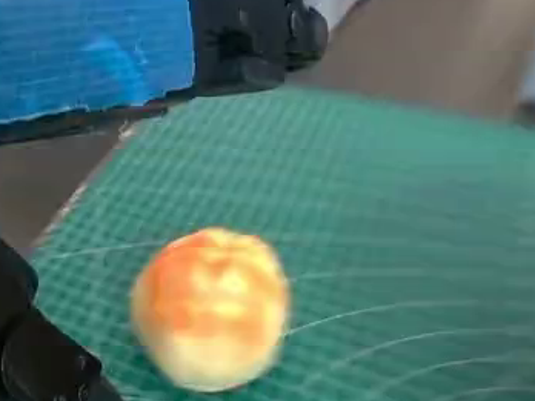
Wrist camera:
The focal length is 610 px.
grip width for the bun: 0.07 metres
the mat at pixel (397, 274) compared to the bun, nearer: The bun
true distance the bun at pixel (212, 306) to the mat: 0.12 metres
